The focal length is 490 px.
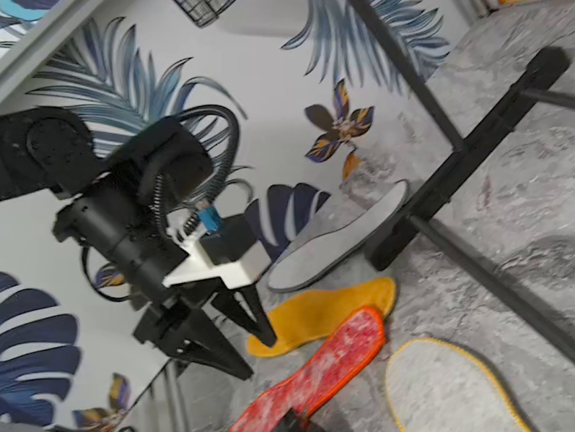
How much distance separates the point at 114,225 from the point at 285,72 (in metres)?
0.38

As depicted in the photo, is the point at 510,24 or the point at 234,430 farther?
the point at 510,24

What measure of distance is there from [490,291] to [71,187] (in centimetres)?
36.4

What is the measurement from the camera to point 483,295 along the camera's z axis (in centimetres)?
40.1

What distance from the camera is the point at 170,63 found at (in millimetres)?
696

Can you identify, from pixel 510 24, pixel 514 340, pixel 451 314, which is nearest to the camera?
pixel 514 340

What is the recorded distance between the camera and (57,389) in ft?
2.42

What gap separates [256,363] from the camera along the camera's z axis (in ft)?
2.00

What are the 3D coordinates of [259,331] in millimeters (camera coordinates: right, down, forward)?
(-24, 109, 505)

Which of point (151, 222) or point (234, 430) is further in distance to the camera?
point (234, 430)

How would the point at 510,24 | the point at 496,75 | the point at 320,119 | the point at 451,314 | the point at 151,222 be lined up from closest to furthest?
the point at 451,314 < the point at 151,222 < the point at 496,75 < the point at 510,24 < the point at 320,119

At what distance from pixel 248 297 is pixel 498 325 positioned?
0.24 meters

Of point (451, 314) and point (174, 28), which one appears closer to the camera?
point (451, 314)

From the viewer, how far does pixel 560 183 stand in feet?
1.34

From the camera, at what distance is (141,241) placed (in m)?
0.46

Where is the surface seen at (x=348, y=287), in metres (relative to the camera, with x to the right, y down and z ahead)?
(0.074, 0.077, 0.560)

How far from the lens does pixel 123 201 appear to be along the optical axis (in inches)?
18.69

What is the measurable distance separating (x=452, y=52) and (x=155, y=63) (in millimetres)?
445

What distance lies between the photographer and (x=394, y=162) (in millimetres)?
666

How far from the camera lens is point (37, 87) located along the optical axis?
0.66 m

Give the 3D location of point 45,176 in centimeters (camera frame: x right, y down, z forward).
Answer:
(-19.3, -3.0, 44.8)

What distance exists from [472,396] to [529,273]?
0.360 feet

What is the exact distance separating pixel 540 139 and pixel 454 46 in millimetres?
407
